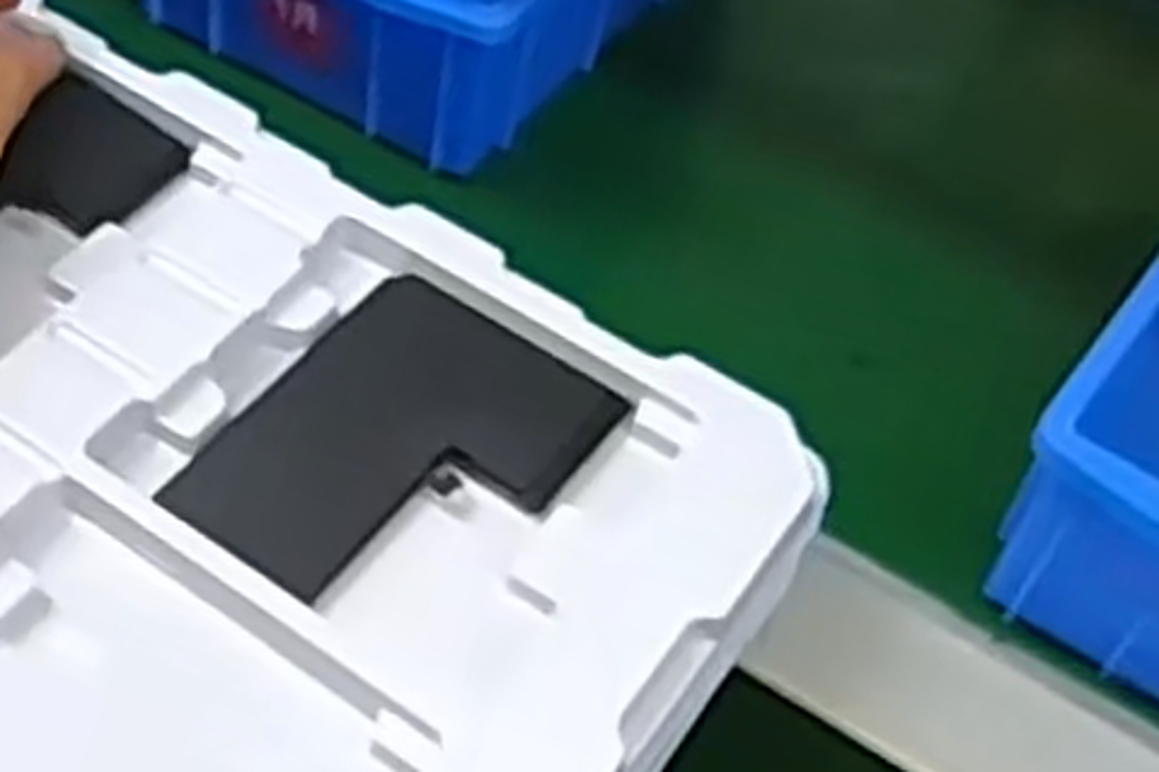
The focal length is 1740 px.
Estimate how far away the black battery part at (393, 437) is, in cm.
38.1
